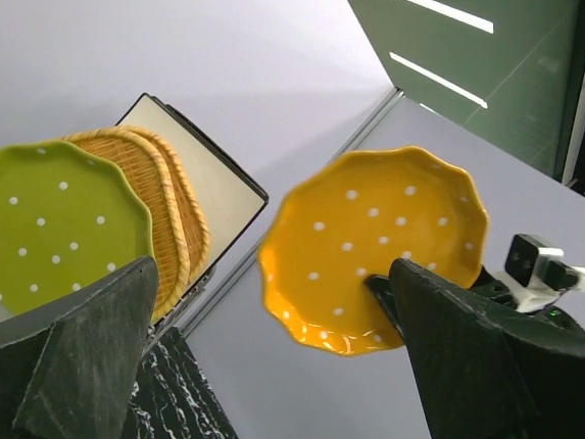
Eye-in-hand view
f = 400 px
What's the camera depth reading for the spot at (x=208, y=153) (millimetres)? It's 512 mm away.
Compare the depth of the spot at (x=488, y=107) and the orange plate @ (x=373, y=239). Which is farther? The spot at (x=488, y=107), it's more distant.
How far does the spot at (x=419, y=27) lie from the point of view of this shot (millimetres)? That's 1251 mm.
I want the one farther from the camera, the spot at (x=87, y=335) or the spot at (x=67, y=181). The spot at (x=67, y=181) lies farther out.
Please compare the spot at (x=384, y=364) and the spot at (x=96, y=407) and say which is nearer to the camera. Closer: the spot at (x=96, y=407)
Please compute the straight-line distance between the spot at (x=87, y=335) and the orange plate @ (x=373, y=239). Report lengths in millimetres. Straight line: 279 mm.
Distance between the spot at (x=208, y=153) and the spot at (x=419, y=27) please
Report lengths in millimetres. That's roughly 1037 mm.
